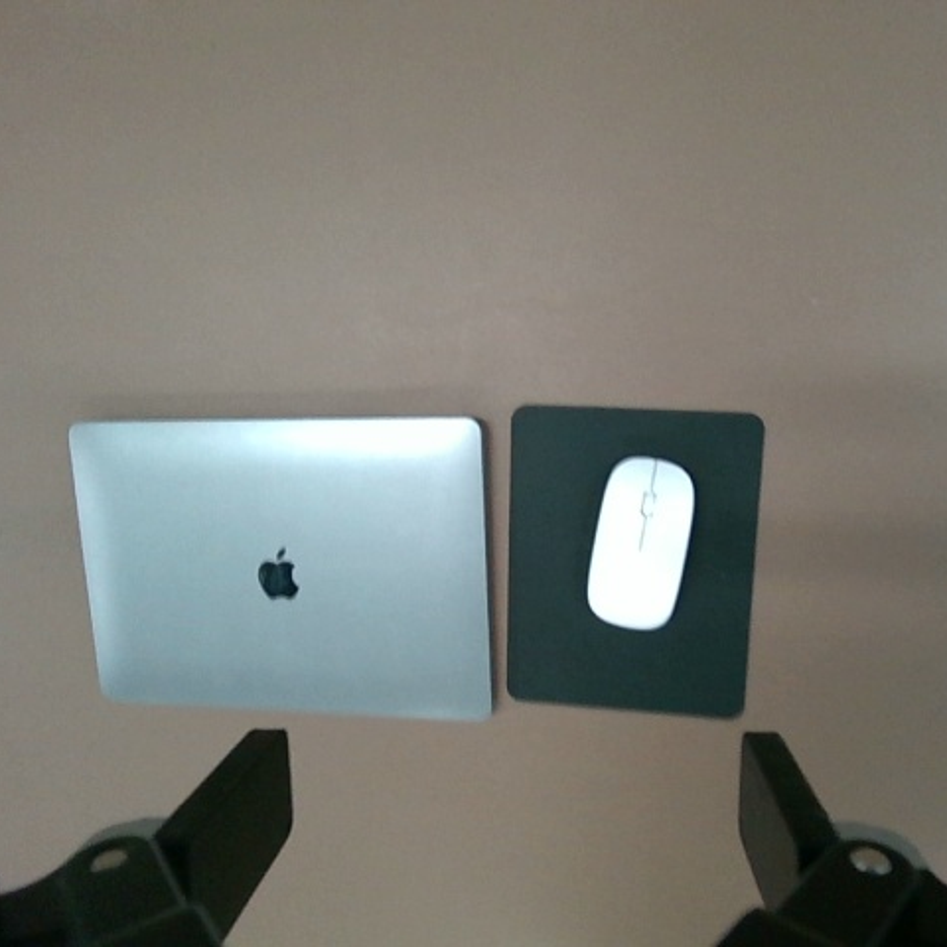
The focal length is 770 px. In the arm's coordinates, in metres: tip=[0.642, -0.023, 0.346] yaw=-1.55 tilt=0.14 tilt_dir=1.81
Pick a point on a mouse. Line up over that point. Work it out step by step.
Mouse: pixel (650, 498)
Where the gripper would land: (616, 518)
Error right in the image ~ 0.021 m
Error up in the image ~ 0.013 m
Image right, in the arm's axes = (cos(yaw), sin(yaw)) = (cos(-1.55), sin(-1.55)) = (0.021, -1.000)
Image up, in the arm's axes = (-sin(yaw), cos(yaw)) = (1.000, 0.021)
Move = error right * image right + error up * image up = 0.021 * (0.021, -1.000) + 0.013 * (1.000, 0.021) = (0.013, -0.021) m
Goal = tip + move = (0.642, -0.023) + (0.013, -0.021) = (0.655, -0.044) m
Length of the move = sqrt(0.013**2 + (-0.021)**2) = 0.025 m
Lined up already (within 0.02 m)? 0.025 >= 0.02, so no
